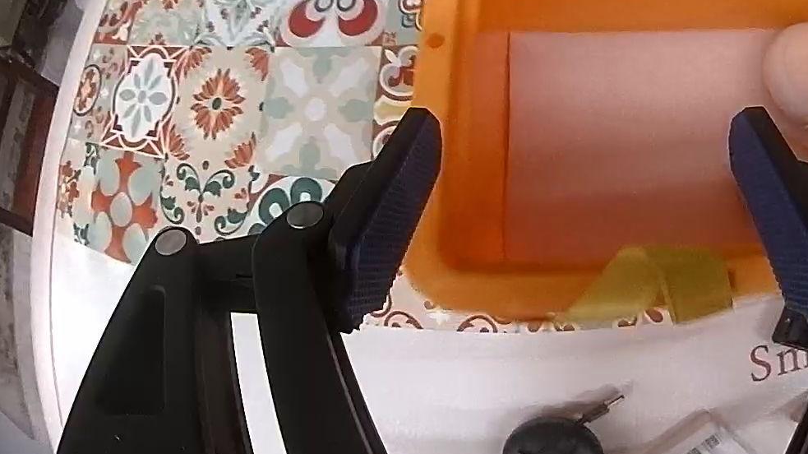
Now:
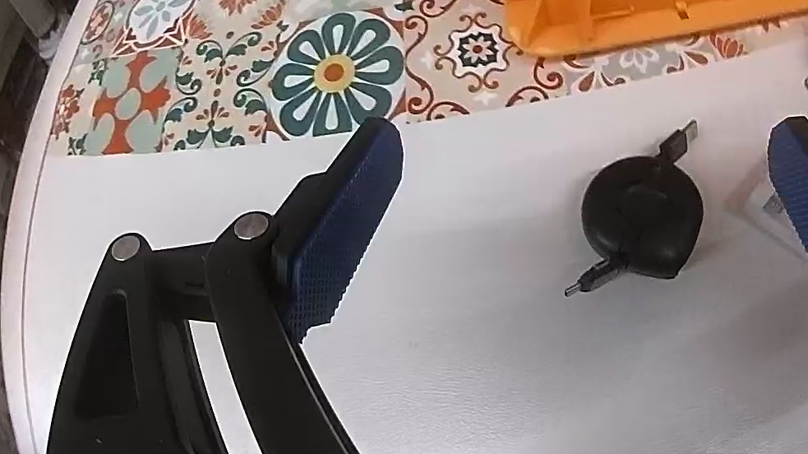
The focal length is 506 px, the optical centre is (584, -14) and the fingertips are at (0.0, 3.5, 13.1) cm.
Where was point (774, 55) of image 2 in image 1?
[735, 316]
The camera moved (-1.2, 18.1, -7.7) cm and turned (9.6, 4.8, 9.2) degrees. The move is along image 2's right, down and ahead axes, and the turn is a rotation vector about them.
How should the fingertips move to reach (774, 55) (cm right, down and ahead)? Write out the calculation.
Same point in image 1: (735, 316)
Lens distortion: too large to triangulate
Depth by eye: about 29.5 cm
Right of the camera: about 11.7 cm
Down from the camera: about 4.3 cm
Offset = (right, down, depth) - fingertips = (11.7, 4.3, 29.5) - (0.0, 3.5, 13.1) = (11.7, 0.8, 16.4) cm
Is that point where the fingertips would close? no
